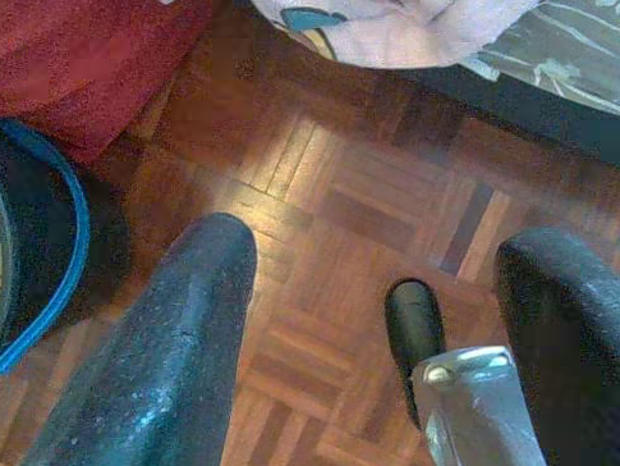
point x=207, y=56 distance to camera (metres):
0.68
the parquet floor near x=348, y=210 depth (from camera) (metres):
0.67
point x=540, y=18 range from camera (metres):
0.34
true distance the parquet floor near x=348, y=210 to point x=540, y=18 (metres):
0.37
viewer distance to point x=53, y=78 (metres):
0.51
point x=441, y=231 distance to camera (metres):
0.66
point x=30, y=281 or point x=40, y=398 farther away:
point x=40, y=398
